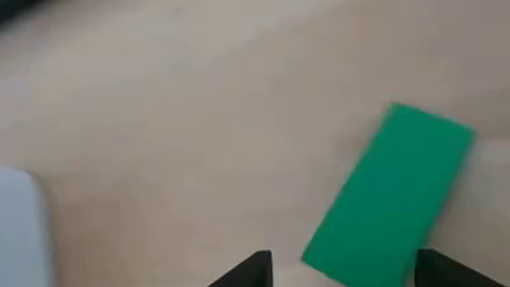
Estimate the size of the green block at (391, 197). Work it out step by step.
True span ≈ 5.9 cm
Edge pixels: (346, 284), (435, 116)
Span in the image = √((435 − 346)² + (284 − 116)²) = 190 px
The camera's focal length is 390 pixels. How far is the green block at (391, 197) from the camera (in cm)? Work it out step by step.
Depth = focal length × true span / span in the image = 390 × 5.9 / 190 = 12.1 cm
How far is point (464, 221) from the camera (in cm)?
12.1
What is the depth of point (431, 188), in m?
0.119
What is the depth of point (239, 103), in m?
0.155
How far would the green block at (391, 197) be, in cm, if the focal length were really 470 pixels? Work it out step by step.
Depth = focal length × true span / span in the image = 470 × 5.9 / 190 = 14.6 cm
